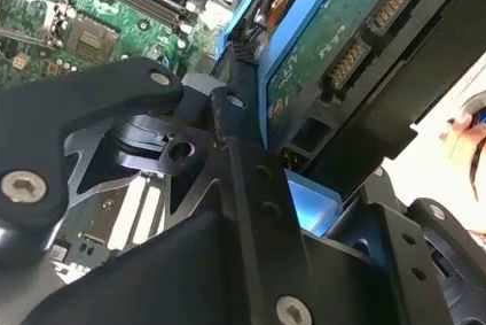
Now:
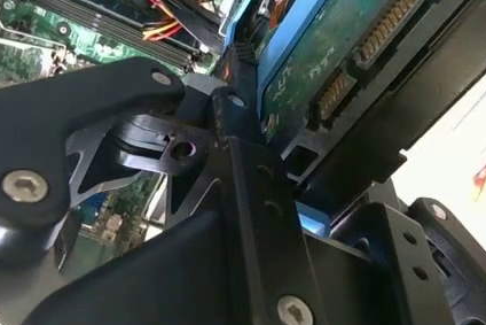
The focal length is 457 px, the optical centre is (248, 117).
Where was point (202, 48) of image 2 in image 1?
[188, 7]
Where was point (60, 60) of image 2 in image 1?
[61, 13]
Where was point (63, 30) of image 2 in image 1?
out of view
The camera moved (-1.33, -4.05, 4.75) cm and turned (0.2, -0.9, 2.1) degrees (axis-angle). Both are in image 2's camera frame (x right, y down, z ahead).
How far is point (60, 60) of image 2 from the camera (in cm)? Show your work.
Same point in image 1: (61, 13)
Lens distortion: small
Without the rotation = (61, 13) rotated by (-0.2, 0.9, -2.1) degrees = (66, 22)
Parallax in y = 22 - 60 = -38 px
Pixels from centre = 22 - 117 = -95 px
Depth = (focal length * move down - pixels from centre * move ahead) / parallax = (457 * (-4.05) - (-95) * 4.75) / (-38) = (-1850.85 - (-451.25)) / (-38) = -1399.6 / (-38) = 36.8 cm
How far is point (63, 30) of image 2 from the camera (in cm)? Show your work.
Same point in image 1: out of view, so can't triangulate
Depth by eye ~ 36.2 cm
